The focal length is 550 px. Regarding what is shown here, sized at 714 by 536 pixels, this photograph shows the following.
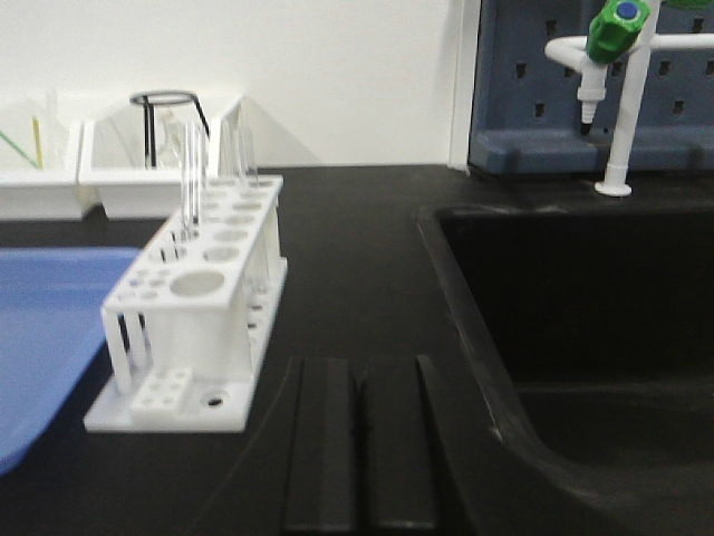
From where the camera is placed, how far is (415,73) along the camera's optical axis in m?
0.814

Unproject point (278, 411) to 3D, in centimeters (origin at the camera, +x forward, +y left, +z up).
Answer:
(9.7, 1.4, -2.7)

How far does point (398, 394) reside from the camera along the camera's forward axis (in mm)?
102

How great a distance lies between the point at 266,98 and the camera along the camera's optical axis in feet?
2.682

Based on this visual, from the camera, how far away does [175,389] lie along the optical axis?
35.6cm

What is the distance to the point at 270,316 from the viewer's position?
45.2 cm

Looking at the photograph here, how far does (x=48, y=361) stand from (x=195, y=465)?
16.6 centimetres

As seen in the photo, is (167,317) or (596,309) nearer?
(167,317)

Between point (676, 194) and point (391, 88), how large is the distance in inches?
16.15

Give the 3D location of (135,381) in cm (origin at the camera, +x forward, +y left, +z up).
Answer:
(38.0, 15.1, -8.7)

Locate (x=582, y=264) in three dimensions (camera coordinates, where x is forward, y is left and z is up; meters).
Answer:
(0.704, -0.284, -0.013)

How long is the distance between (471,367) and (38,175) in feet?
1.695

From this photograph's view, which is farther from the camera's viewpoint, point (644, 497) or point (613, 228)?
point (613, 228)

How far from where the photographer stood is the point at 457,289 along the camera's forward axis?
1.673 ft

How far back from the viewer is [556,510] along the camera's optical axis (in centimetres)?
7.0

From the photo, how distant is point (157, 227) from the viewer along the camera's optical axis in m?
0.641

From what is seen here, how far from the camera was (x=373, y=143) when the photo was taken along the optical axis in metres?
0.857

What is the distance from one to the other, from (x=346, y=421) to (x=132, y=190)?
0.620 meters

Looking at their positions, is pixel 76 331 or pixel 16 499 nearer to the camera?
pixel 16 499

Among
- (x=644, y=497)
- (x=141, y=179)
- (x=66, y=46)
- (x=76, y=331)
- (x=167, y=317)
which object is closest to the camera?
(x=644, y=497)

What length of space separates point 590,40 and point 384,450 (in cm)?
51.5

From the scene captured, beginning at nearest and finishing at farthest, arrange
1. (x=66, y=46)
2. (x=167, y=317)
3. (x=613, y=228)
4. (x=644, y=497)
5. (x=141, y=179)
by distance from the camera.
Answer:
(x=644, y=497) → (x=167, y=317) → (x=141, y=179) → (x=613, y=228) → (x=66, y=46)
